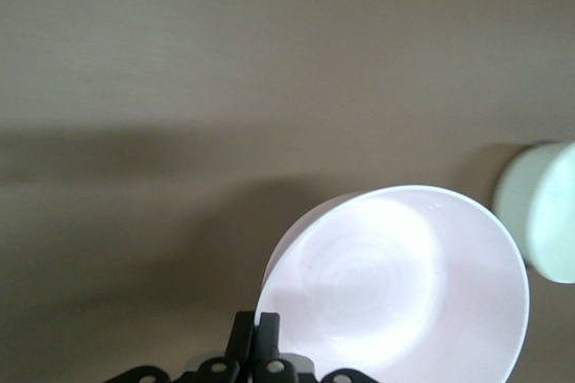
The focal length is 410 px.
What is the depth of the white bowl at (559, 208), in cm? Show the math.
True size ≈ 11.8 cm
Opposite edges: (552, 143), (552, 281)
Size in pixels = 281 - 143 = 138 px
Depth = focal length · true size / size in pixels = 410 · 11.8 / 138 = 35.1 cm
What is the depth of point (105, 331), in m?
0.251
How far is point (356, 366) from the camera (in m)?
0.201
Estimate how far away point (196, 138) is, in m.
0.249
